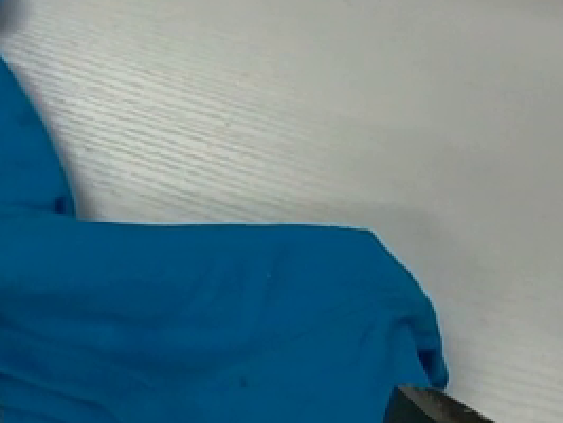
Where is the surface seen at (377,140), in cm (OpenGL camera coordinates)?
(4.4, 3.2, -39.8)

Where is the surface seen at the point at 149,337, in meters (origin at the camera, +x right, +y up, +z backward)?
(-0.052, -0.049, -0.321)

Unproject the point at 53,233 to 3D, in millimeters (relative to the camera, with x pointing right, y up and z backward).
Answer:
(-90, -9, -324)

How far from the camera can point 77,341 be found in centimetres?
32.3

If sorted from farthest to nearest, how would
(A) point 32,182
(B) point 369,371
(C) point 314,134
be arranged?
(C) point 314,134, (A) point 32,182, (B) point 369,371

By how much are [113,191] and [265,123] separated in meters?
0.080

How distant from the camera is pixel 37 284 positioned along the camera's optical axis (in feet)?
1.048

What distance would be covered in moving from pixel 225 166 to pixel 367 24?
9.5 centimetres

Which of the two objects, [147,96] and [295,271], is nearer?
[295,271]

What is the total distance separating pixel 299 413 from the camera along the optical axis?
0.304 metres

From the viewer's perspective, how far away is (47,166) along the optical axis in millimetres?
373

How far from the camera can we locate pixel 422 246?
38.7cm

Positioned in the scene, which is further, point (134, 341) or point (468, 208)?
point (468, 208)

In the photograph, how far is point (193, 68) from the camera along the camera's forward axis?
412 mm

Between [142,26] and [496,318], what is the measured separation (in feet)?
0.716

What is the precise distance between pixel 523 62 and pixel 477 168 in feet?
0.178

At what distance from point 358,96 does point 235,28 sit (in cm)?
6.9

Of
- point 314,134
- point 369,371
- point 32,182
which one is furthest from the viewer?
point 314,134

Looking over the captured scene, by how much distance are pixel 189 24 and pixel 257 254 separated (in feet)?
0.481

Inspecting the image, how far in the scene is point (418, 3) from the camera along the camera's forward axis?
0.412 m

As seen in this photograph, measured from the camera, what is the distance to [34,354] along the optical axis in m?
0.323

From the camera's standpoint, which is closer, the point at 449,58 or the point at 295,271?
the point at 295,271

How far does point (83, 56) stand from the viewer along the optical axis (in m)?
0.416
